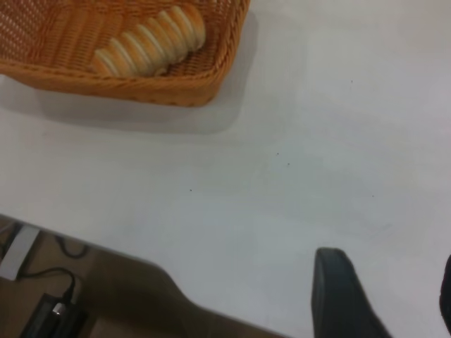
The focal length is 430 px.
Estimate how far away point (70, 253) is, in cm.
127.7
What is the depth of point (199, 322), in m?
1.164
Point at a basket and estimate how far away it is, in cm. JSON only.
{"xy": [106, 79], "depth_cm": 42.1}
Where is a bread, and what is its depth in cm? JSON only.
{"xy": [149, 41], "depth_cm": 47.1}
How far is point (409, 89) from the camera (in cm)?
50.2
